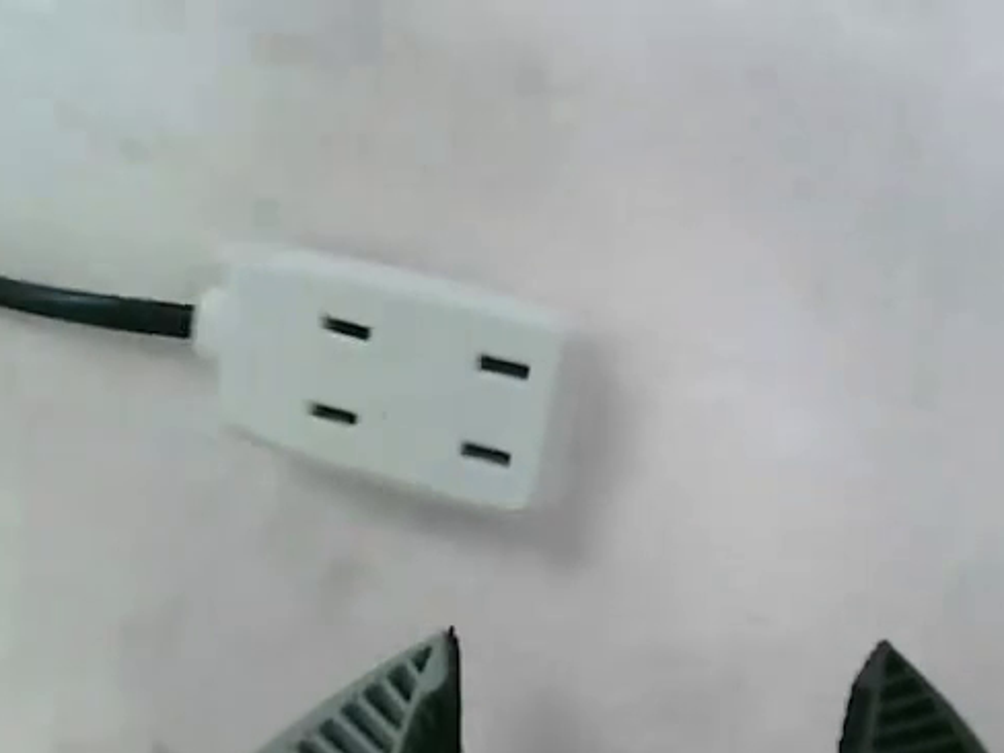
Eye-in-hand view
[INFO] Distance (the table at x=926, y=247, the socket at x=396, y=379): 7.0 centimetres
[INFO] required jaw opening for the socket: 2.8 centimetres
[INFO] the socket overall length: 5.0 centimetres
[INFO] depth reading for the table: 11.8 centimetres
